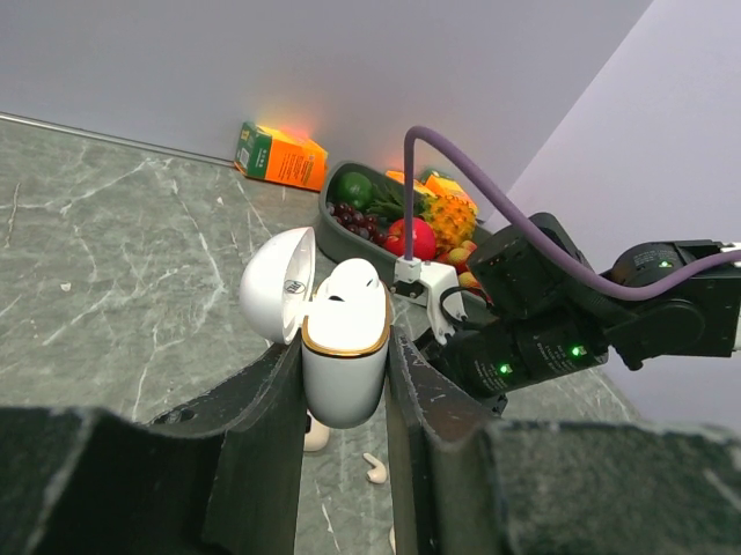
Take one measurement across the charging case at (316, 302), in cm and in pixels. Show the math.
True size ≈ 5.6 cm
Endpoints: (271, 238), (380, 394)
Size in pixels = √((380 - 271)² + (394 - 238)²) = 190 px
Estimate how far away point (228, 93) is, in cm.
66.8
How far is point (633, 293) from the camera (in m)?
0.270
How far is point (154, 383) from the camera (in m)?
0.381
